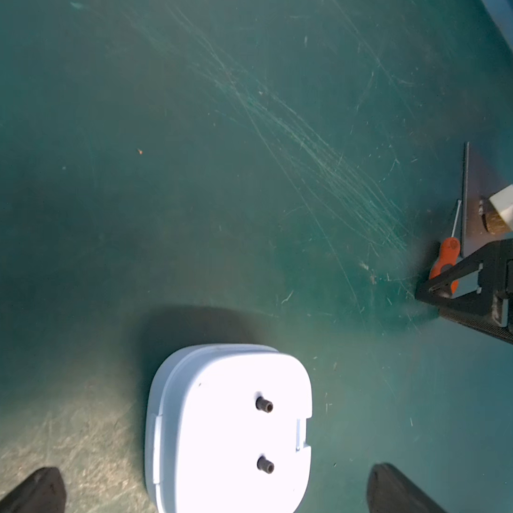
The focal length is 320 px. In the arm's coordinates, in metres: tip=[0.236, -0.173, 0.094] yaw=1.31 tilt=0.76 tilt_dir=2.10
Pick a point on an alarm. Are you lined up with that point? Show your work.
Alarm: at (228, 439)
Going straight down, the gripper lands at: (129, 398)
Gap right in the image ≈ 0.036 m
Gap up in the image ≈ -0.015 m
Image right, in the arm's axes = (cos(yaw), sin(yaw)) = (cos(1.31), sin(1.31)) = (0.258, 0.966)
Image up, in the arm's axes = (-sin(yaw), cos(yaw)) = (-0.966, 0.258)
Move = gap right × image right + gap up × image up = 0.036 × (0.258, 0.966) + (-0.015) × (-0.966, 0.258) = (0.024, 0.031) m
Target = tip + move = (0.236, -0.173) + (0.024, 0.031) = (0.260, -0.142) m
Length of the move = √(0.024² + 0.031²) = 0.039 m
Lined up (within 0.02 m)? 0.039 ≥ 0.02, so no
